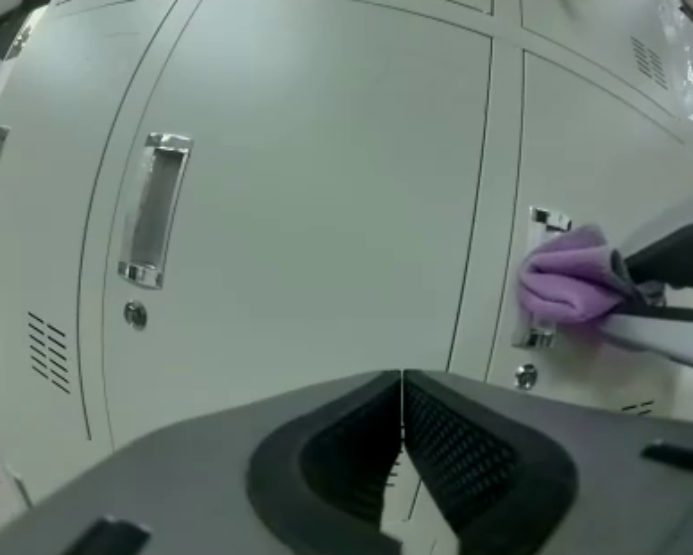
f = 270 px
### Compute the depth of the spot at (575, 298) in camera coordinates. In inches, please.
around 4.7 in

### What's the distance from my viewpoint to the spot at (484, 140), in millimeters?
around 160 mm

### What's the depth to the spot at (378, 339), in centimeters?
around 17.5 cm

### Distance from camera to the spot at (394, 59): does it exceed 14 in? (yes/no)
no

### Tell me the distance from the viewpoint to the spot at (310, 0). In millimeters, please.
around 153 mm

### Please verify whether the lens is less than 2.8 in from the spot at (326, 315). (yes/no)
no

